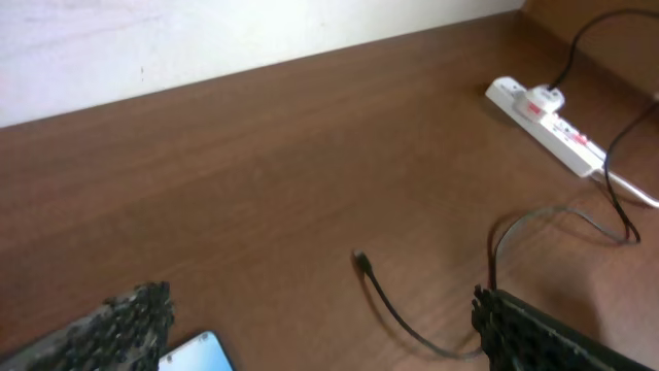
Operator: Compute the lateral displacement of the phone @ (191, 353) from the center of the fingertips. I need it in centimetres.
Robot: 10.9 centimeters left to line up with the phone @ (191, 353).
Operator: Compute the depth of the phone @ (191, 353) in camera coordinates. I need it in centimetres.
Robot: It's 26.2 centimeters away.
